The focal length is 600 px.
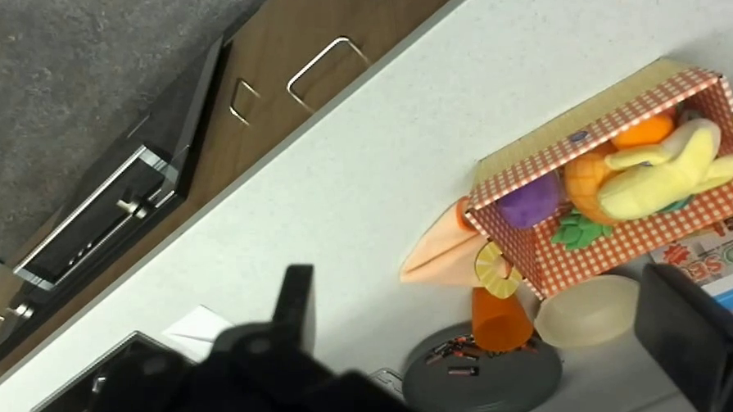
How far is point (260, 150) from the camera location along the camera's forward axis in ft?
2.604

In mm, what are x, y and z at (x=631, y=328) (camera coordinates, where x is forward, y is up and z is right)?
(906, -183, 397)

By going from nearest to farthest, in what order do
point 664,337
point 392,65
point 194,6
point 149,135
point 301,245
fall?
point 664,337 < point 392,65 < point 301,245 < point 149,135 < point 194,6

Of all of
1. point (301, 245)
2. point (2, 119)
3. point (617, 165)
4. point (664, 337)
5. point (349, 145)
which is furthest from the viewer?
point (2, 119)

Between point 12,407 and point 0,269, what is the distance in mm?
1136

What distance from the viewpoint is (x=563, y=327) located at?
2.890ft

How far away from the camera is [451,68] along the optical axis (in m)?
0.641

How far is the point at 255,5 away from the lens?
1507mm

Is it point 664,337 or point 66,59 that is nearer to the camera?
point 664,337

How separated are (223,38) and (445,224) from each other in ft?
2.804

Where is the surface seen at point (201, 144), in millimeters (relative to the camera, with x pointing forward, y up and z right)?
(1045, 107, -287)

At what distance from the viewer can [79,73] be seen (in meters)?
1.599

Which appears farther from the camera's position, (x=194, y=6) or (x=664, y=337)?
(x=194, y=6)

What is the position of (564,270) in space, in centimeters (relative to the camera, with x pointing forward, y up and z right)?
(69.2, -7.4, 22.7)

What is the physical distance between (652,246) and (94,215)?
2.931ft

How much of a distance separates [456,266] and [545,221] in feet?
0.409

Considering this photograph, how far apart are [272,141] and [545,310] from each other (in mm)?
448

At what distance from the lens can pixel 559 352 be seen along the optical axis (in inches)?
37.03

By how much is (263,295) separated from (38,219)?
54.59 inches

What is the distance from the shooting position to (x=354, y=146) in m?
0.695

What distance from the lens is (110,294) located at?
83.3cm

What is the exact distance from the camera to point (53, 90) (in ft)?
5.351

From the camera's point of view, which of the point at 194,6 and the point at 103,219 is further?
the point at 194,6
